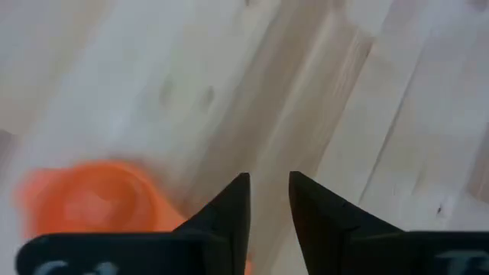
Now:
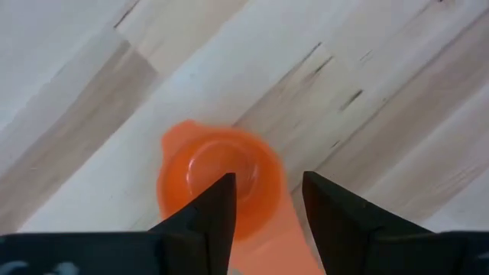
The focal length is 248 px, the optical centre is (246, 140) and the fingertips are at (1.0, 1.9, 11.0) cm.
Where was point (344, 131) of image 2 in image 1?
[210, 129]
